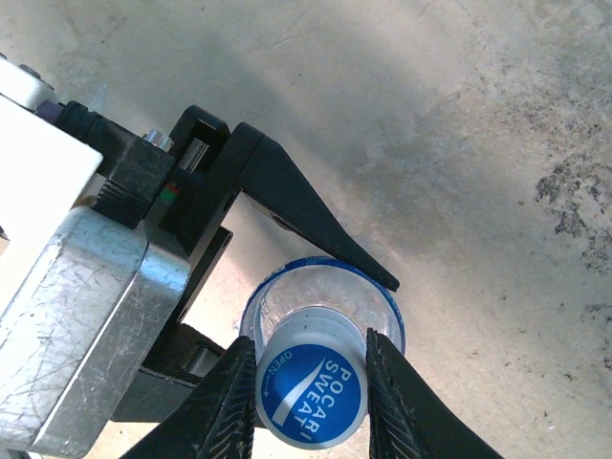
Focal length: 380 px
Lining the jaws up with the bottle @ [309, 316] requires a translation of 0.1 centimeters left and 1.1 centimeters up.
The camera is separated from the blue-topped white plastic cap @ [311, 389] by 8.3 centimeters.
